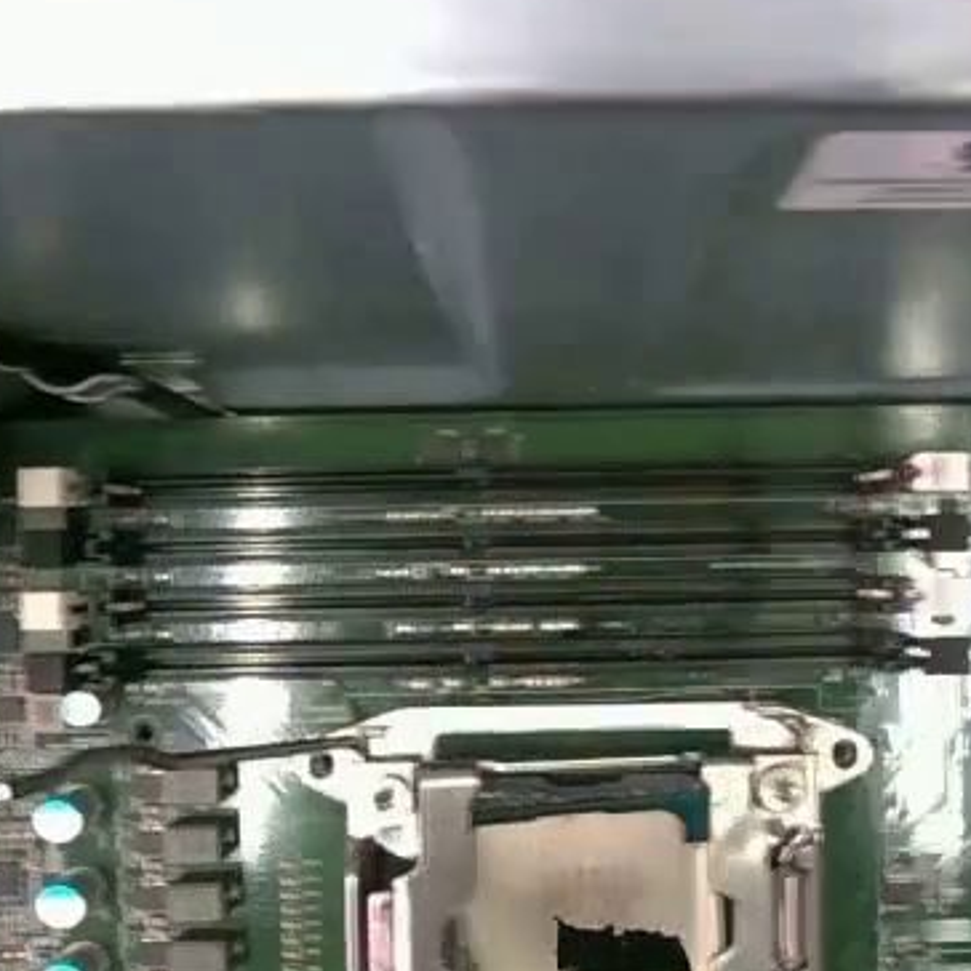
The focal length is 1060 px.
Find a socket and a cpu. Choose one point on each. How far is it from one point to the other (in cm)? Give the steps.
Socket: at (798, 836), depth ≈ 18.8 cm
Cpu: at (574, 892), depth ≈ 18.5 cm
Difference in the image plane ≈ 4.1 cm
Depth difference = 18.8 - 18.5 = 0.3 cm
Distance = sqrt(difference in the image plane^2 + depth difference^2) = sqrt(4.1^2 + 0.3^2) = 4.1 cm
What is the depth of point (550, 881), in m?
0.184
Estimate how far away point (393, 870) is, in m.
0.190
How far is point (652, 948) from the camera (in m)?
0.151
